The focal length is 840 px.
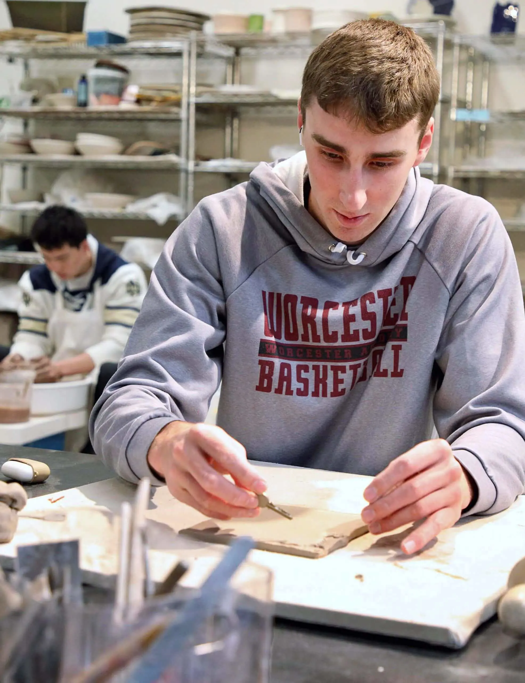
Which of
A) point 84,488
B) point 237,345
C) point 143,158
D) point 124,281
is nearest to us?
point 84,488

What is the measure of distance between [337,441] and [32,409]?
54.6 inches

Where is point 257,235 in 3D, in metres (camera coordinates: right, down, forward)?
(-0.01, -0.17, 1.31)

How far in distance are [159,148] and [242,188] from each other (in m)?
3.02

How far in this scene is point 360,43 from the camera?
44.1 inches

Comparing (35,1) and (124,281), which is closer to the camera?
(124,281)

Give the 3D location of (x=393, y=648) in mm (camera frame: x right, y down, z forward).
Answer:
(100, 233, 640)

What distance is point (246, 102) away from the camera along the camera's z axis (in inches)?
163

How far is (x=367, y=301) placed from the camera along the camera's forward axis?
127 centimetres

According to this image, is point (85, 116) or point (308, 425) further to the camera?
point (85, 116)

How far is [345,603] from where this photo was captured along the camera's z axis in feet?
2.26

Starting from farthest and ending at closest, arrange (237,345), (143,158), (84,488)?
(143,158) → (237,345) → (84,488)

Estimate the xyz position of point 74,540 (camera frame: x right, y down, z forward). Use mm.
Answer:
(-102, 109, 459)

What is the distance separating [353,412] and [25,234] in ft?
12.8

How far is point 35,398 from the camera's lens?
8.05ft

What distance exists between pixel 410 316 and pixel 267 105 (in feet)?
10.9

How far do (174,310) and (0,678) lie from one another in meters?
0.83

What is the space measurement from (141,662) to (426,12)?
13.1 ft

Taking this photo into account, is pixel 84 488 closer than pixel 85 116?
Yes

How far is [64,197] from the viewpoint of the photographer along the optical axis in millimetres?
4500

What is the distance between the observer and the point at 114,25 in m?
4.73

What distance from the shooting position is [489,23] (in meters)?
4.05

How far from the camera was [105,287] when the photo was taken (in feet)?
11.6
